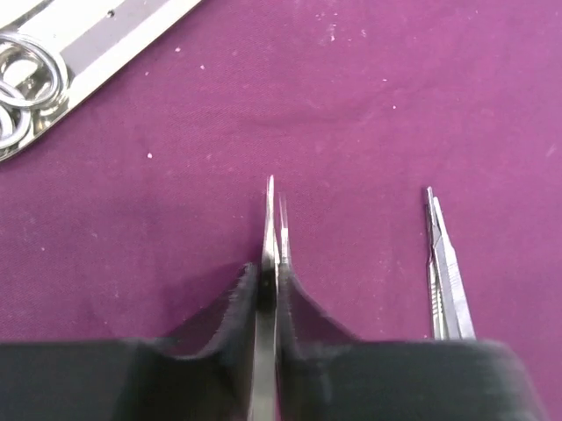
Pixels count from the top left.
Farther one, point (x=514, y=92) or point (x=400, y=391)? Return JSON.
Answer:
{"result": "point (x=514, y=92)"}
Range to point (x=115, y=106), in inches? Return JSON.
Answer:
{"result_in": 5.5}
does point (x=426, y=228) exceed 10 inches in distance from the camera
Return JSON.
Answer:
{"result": false}
